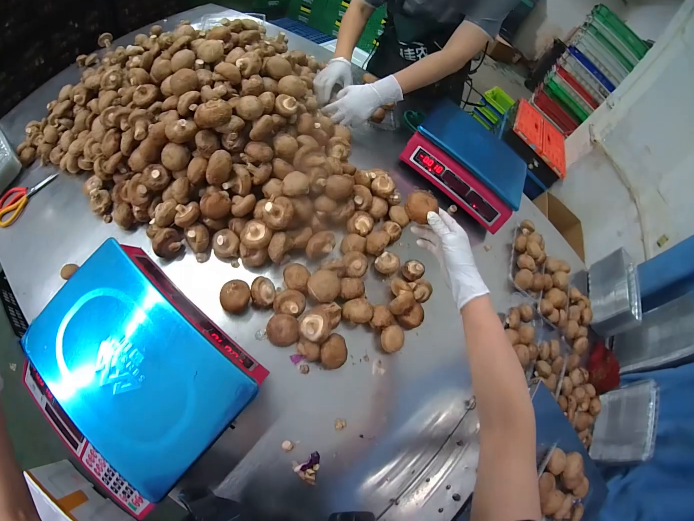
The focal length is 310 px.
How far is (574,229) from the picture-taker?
4.494 ft

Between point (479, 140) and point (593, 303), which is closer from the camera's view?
point (479, 140)

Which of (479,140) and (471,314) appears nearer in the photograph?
(471,314)

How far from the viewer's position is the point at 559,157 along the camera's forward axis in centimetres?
133.6

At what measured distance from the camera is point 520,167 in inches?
26.68

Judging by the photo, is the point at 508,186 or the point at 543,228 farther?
the point at 543,228

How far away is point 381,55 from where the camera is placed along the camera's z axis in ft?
2.829

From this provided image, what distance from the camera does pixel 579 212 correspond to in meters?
1.235

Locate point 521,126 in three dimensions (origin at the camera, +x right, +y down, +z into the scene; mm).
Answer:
(912, -678, 1284)

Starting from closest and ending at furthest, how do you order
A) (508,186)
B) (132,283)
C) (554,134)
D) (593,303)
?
(132,283) < (508,186) < (593,303) < (554,134)

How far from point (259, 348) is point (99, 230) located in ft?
1.204

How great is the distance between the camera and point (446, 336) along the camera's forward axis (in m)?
0.608

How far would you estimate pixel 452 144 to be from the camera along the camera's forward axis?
62.1 cm

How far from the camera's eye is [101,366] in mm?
271

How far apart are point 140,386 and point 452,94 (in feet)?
3.481

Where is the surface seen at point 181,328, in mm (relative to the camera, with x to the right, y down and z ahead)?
(-196, 81, 323)

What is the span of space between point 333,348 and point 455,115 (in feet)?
2.084

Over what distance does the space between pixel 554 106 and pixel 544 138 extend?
0.857m

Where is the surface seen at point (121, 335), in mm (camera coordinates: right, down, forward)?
(-273, 92, 293)

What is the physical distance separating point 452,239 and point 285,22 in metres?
2.600

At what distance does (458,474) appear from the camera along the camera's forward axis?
14.08 inches

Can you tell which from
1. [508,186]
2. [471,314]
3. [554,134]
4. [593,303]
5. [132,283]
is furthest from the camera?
[554,134]

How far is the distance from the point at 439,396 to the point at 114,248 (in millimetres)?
596
